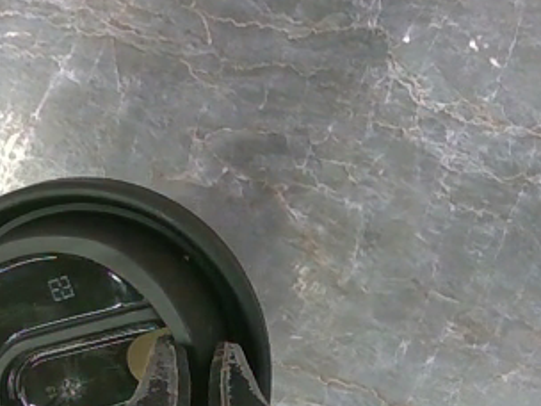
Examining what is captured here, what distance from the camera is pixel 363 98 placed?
0.276m

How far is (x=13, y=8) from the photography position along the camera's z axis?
0.269 meters

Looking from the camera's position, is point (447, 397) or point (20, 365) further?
point (447, 397)

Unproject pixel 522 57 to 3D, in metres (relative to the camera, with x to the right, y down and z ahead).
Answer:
(0.095, -0.054, 0.277)

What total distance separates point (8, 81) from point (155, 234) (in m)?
0.155

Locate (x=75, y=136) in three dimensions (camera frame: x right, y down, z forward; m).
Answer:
(-0.077, -0.026, 0.272)

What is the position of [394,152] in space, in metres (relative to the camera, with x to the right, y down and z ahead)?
(0.047, -0.019, 0.277)

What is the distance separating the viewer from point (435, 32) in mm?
275

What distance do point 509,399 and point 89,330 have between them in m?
0.202

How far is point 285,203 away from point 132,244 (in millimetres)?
139

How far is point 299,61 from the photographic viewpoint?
0.899ft

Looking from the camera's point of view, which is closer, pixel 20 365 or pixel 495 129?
pixel 20 365

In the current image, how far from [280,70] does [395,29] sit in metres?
0.046

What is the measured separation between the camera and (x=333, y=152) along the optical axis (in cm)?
27.6

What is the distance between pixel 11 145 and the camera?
27.2 cm

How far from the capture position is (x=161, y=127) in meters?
0.274

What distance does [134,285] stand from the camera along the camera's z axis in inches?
5.43

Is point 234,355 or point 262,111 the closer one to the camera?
point 234,355

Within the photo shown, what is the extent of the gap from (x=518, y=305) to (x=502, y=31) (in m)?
0.106

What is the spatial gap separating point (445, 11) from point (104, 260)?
18.8 centimetres

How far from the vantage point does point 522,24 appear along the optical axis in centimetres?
27.6
